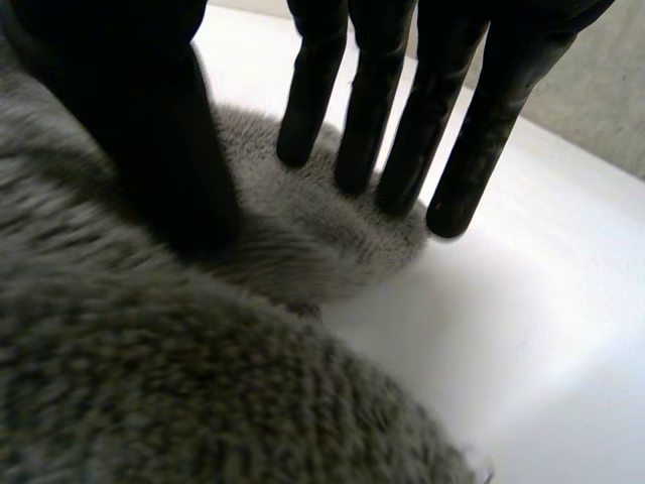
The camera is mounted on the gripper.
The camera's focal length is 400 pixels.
Calculate the distance from pixel (534, 301) to pixel (622, 398). Report lengths in m.

approximately 0.052 m

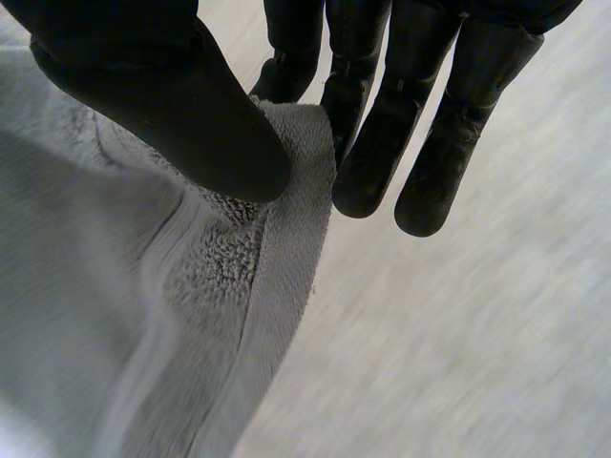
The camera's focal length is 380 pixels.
Calculate the distance from pixel (556, 182) to pixel (373, 254). Report lengths in m.

approximately 0.258 m

